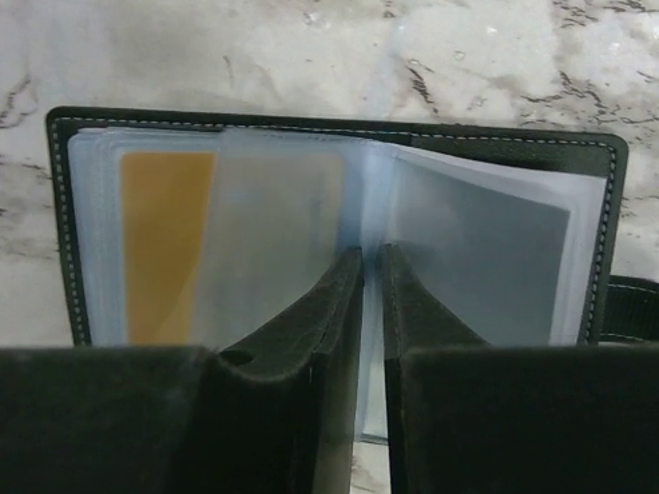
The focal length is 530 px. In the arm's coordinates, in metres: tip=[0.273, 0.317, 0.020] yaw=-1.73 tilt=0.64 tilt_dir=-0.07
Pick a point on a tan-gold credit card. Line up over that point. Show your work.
Tan-gold credit card: at (165, 247)
Spot straight below the gripper: (375, 252)
Error right in the picture ~ -0.059 m
Error up in the picture ~ 0.004 m
Picture right, in the arm's axes = (cos(yaw), sin(yaw)) = (cos(-1.73), sin(-1.73)) = (-0.159, -0.987)
Picture up, in the arm's axes = (-sin(yaw), cos(yaw)) = (0.987, -0.159)
Move = error right * picture right + error up * picture up = -0.059 * (-0.159, -0.987) + 0.004 * (0.987, -0.159) = (0.013, 0.058) m
Target = tip + move = (0.273, 0.317) + (0.013, 0.058) = (0.286, 0.375) m
Length of the move = sqrt(0.013**2 + 0.058**2) = 0.059 m
Lined up already (within 0.02 m)? 0.059 >= 0.02, so no
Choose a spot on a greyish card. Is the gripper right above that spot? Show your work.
Greyish card: at (499, 254)
Spot straight below the gripper: (375, 252)
Error right in the picture ~ 0.035 m
Error up in the picture ~ 0.004 m
Picture right, in the arm's axes = (cos(yaw), sin(yaw)) = (cos(-1.73), sin(-1.73)) = (-0.159, -0.987)
Picture up, in the arm's axes = (-sin(yaw), cos(yaw)) = (0.987, -0.159)
Move = error right * picture right + error up * picture up = 0.035 * (-0.159, -0.987) + 0.004 * (0.987, -0.159) = (-0.002, -0.035) m
Target = tip + move = (0.273, 0.317) + (-0.002, -0.035) = (0.271, 0.282) m
Length of the move = sqrt((-0.002)**2 + (-0.035)**2) = 0.035 m
Lined up (within 0.02 m)? 0.035 >= 0.02, so no
